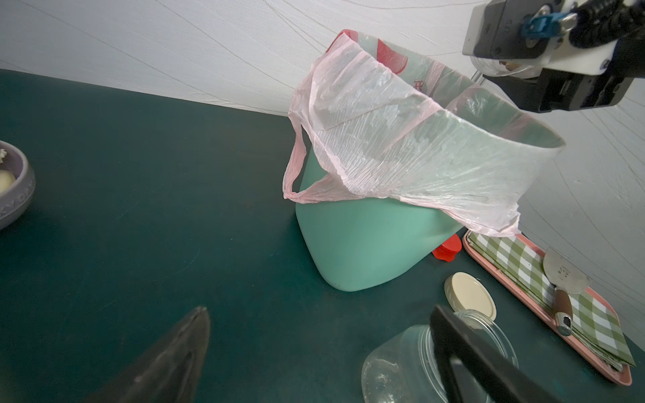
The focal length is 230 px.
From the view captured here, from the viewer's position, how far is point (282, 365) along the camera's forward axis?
246 millimetres

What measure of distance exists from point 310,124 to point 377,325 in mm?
265

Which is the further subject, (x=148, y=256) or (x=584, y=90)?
(x=148, y=256)

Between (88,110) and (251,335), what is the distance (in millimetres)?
467

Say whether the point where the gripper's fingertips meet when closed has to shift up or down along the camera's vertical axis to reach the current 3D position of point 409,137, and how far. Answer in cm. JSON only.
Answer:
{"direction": "up", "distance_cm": 9.0}

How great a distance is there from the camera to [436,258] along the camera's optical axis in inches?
17.26

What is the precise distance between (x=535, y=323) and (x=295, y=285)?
0.446 metres

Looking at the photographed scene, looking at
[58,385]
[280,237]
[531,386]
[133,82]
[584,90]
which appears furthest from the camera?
[133,82]

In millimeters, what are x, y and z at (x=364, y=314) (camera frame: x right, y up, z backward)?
(63, -157, -315)

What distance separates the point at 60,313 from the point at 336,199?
28.5 cm

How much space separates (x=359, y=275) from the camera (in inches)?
11.48

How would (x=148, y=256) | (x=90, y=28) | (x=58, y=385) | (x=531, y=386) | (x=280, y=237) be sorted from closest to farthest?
(x=531, y=386) < (x=58, y=385) < (x=148, y=256) < (x=280, y=237) < (x=90, y=28)

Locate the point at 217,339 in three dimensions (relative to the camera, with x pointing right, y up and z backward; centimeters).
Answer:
(-11.0, -14.6, -24.4)

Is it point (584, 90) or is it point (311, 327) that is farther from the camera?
point (311, 327)

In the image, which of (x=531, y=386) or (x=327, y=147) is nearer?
(x=531, y=386)

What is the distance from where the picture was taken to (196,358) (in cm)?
8.7

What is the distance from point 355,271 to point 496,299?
0.326 m

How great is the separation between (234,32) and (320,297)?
50.4 cm

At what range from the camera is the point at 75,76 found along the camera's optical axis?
1.429 feet

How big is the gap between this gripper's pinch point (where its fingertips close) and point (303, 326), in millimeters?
212

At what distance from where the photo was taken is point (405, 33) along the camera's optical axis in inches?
22.85

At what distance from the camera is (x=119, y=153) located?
36.3 cm

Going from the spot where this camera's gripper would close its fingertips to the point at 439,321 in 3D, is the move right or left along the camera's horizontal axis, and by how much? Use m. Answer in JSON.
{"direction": "right", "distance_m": 0.048}

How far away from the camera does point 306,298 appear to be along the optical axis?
0.304m

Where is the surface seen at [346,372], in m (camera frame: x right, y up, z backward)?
(0.032, -0.193, -0.261)

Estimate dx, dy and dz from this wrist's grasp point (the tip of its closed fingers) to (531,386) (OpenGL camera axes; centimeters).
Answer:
(5.4, 0.4, 3.7)

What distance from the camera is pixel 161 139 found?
0.413 m
